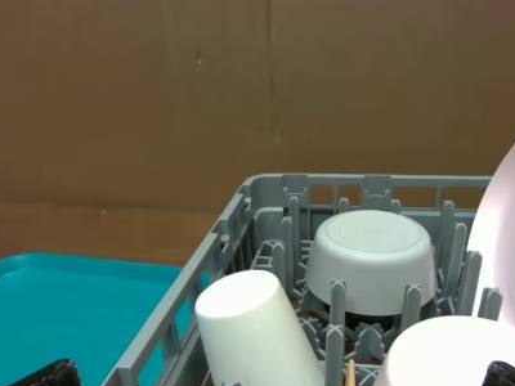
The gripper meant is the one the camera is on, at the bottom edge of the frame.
**Could you estimate how far the small white cup near (262, 355) is from the fingertips of the gripper?
A: 10 cm
B: 16 cm**
B

